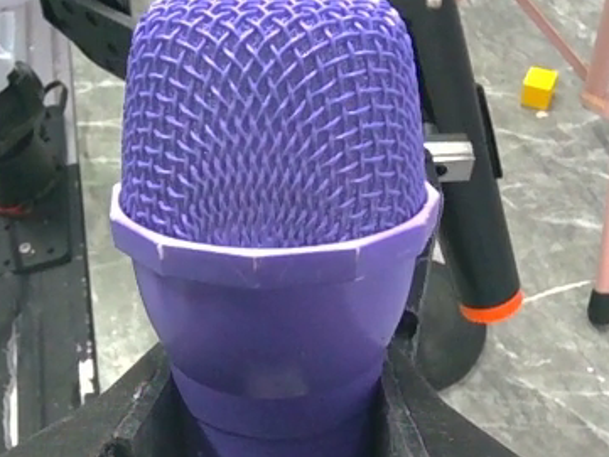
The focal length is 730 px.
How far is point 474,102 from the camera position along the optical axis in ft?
1.041

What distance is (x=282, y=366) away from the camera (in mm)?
105

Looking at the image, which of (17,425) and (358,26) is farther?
(17,425)

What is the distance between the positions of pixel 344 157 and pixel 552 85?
62.2 cm

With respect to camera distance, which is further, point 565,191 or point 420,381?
point 565,191

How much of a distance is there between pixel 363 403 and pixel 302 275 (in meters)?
0.033

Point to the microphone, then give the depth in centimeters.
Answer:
[269, 201], 9.6 centimeters

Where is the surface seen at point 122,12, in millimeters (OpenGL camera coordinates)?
(-68, 80, -277)

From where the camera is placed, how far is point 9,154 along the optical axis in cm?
63.2

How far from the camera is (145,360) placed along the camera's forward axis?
0.128m

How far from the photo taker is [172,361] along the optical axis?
11.3 centimetres

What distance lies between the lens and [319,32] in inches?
3.79

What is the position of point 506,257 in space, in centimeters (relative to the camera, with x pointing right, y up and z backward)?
(9.9, -1.4, -35.6)

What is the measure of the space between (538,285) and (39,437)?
53.0cm

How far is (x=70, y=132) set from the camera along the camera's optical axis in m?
0.749

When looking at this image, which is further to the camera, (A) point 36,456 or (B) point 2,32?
(B) point 2,32

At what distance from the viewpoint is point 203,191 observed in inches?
3.84

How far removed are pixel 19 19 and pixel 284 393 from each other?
34.14 inches
